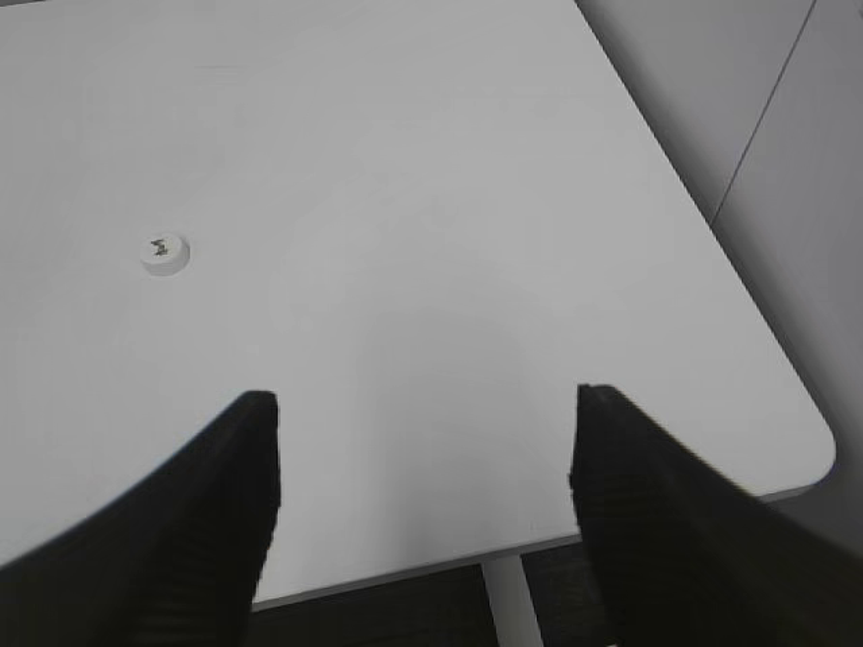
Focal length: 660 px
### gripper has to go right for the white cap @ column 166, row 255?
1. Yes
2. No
2.

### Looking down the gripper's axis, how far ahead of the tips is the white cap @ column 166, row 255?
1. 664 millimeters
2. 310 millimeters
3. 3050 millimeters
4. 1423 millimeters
2.

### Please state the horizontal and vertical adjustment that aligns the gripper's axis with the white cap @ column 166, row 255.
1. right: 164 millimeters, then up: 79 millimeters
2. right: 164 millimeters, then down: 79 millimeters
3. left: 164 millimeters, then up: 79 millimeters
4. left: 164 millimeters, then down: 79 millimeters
4.

